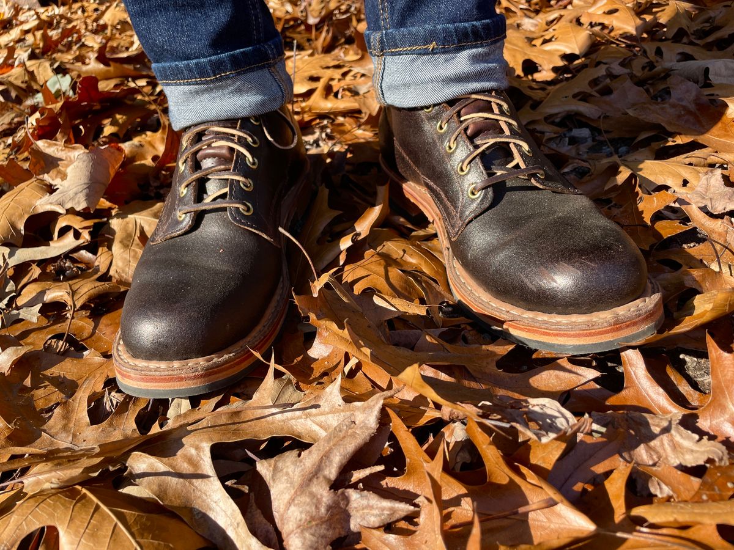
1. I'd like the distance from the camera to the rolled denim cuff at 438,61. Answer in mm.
about 447 millimeters
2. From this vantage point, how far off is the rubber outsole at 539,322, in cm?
about 39.4 centimeters
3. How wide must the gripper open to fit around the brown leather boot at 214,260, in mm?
about 97 millimeters
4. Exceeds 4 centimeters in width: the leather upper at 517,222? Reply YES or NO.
YES
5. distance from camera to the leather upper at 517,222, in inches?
about 16.4 inches
